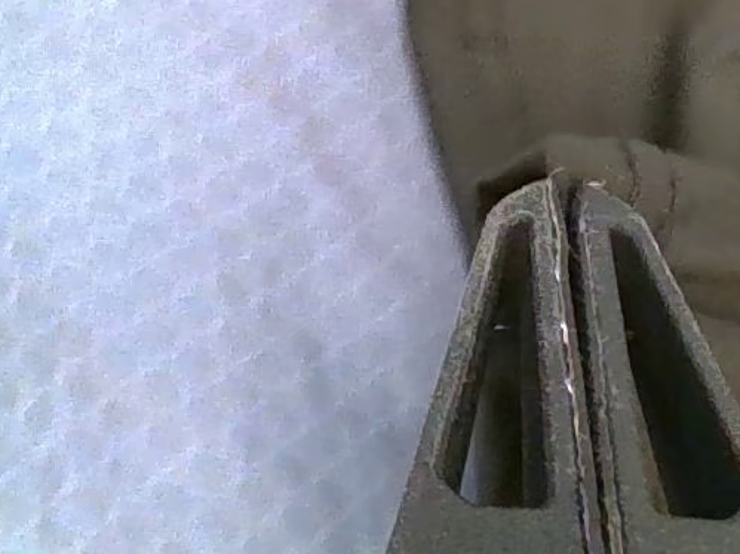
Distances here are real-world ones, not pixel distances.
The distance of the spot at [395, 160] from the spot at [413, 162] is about 3 millimetres.
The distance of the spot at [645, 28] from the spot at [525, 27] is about 26 millimetres.
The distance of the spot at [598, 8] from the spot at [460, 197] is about 49 millimetres.
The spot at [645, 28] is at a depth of 186 millimetres.
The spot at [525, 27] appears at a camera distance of 181 millimetres.
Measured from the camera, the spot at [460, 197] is 175 millimetres away.
